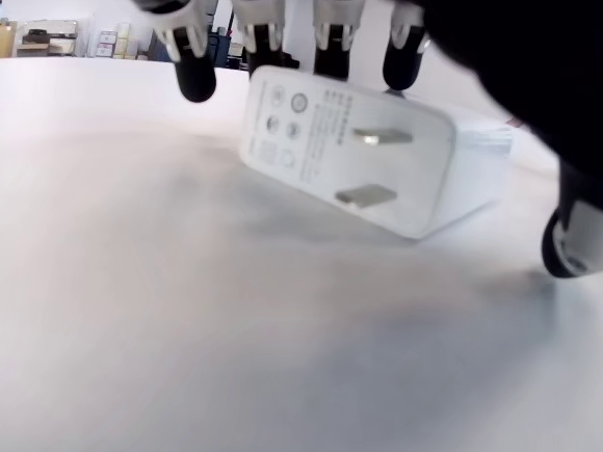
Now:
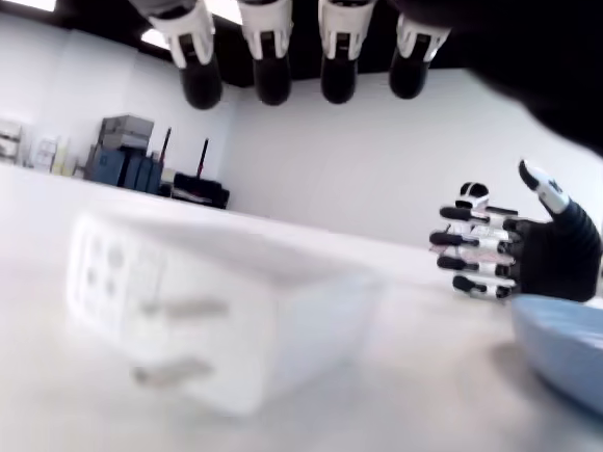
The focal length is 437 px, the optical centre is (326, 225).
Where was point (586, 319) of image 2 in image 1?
out of view
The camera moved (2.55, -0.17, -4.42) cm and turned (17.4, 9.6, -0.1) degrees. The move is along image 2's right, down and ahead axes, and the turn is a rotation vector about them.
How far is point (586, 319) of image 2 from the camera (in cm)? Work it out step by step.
Match in image 1: out of view, so can't triangulate
Estimated depth ≈ 18.1 cm
